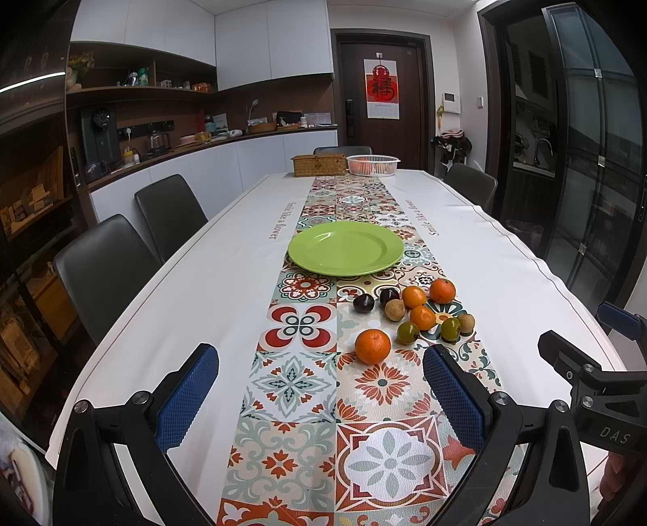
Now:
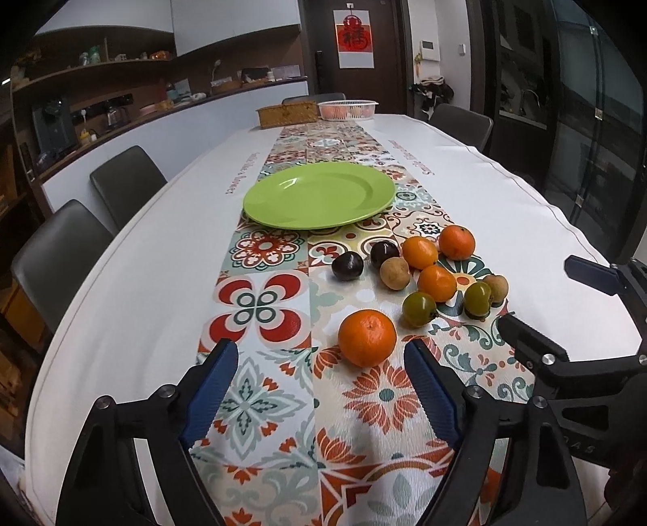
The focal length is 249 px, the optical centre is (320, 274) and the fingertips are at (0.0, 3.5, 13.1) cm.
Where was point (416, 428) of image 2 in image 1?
[400, 404]
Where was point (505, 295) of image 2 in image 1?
[472, 328]
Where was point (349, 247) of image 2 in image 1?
[365, 291]
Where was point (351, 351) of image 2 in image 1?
[362, 353]
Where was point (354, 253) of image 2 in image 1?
[369, 295]
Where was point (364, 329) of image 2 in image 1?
[370, 339]
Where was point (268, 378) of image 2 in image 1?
[307, 368]
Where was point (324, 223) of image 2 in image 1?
[349, 272]
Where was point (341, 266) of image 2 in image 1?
[359, 303]
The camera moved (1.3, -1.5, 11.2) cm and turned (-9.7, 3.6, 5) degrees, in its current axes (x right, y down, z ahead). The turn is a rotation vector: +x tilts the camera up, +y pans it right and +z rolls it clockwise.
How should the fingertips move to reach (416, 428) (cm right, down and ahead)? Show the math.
Same point in image 1: (400, 404)
Lens distortion: too large to triangulate
Depth ≈ 13.1 cm
Right of the camera ≈ 6.2 cm
Down from the camera ≈ 10.0 cm
Offset = (right, down, depth) - fingertips = (6.2, 10.0, 13.1) - (0.0, 3.5, 13.1) = (6.2, 6.5, 0.0) cm
If I closed now, would that point be between the fingertips? no
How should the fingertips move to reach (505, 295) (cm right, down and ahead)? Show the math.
Same point in image 1: (472, 328)
Lens distortion: too large to triangulate
Depth ≈ 18.2 cm
Right of the camera ≈ 16.9 cm
Down from the camera ≈ 1.9 cm
Offset = (right, down, depth) - fingertips = (16.9, 1.9, 18.2) - (0.0, 3.5, 13.1) = (16.9, -1.6, 5.1) cm
If I closed now, would that point be between the fingertips? no
